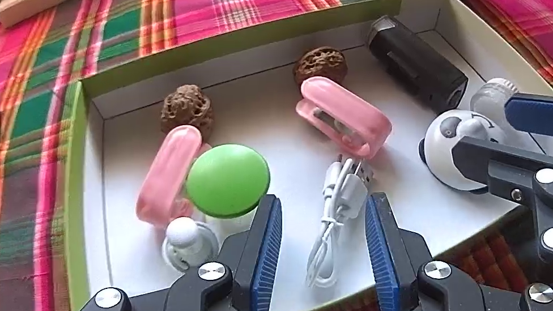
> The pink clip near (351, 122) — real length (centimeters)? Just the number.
4.7
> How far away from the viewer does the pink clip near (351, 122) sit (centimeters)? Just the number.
15.9
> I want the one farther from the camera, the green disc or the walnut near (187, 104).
walnut
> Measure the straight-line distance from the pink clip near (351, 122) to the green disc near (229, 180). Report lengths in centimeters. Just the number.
6.2
